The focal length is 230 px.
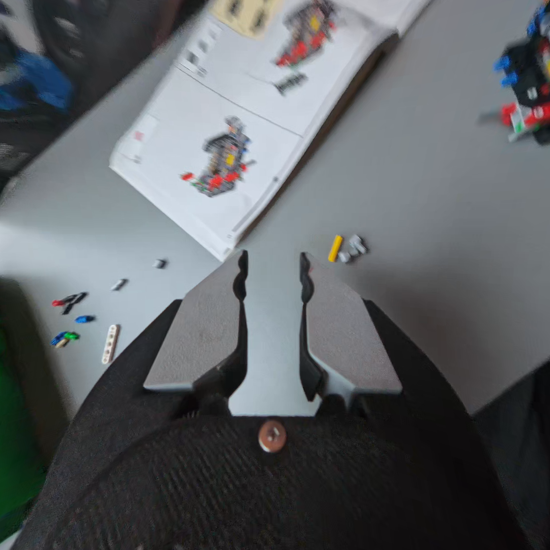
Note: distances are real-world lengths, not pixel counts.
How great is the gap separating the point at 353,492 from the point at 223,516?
0.92 inches

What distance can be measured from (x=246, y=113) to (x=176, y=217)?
12.9 cm

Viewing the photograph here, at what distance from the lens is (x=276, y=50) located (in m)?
0.229

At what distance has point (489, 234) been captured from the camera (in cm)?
18.2

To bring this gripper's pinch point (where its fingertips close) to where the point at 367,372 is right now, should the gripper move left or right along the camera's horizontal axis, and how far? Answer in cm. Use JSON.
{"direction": "right", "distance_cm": 2.7}

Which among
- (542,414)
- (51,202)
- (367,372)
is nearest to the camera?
(367,372)

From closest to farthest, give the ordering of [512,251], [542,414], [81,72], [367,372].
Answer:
1. [367,372]
2. [512,251]
3. [542,414]
4. [81,72]

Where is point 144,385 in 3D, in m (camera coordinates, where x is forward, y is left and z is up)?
(0.063, 0.036, -0.030)

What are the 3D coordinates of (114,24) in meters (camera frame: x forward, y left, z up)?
(0.244, 0.170, 0.265)

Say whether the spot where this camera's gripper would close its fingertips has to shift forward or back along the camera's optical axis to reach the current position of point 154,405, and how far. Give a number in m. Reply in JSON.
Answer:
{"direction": "back", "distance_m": 0.093}

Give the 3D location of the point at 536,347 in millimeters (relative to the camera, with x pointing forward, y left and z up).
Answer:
(166, -189, -52)

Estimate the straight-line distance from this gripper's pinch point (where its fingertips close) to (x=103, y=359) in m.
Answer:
0.220

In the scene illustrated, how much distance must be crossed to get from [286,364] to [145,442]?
0.163 m

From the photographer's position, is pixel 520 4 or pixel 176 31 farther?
pixel 176 31

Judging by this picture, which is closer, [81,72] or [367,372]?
[367,372]

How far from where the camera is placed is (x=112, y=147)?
277mm

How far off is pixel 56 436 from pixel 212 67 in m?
0.424

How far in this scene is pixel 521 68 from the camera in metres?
0.183

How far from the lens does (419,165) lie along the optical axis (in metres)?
0.200

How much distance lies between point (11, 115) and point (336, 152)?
0.360 m

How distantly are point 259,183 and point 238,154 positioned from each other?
41 mm

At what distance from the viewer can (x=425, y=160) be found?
7.85 inches

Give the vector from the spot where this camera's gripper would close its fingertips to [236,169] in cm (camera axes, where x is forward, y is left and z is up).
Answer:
(8.0, 3.9, 9.2)

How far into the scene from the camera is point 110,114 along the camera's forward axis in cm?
28.4

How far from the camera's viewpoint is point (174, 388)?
63 millimetres

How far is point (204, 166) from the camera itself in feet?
0.798

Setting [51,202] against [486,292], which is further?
[51,202]
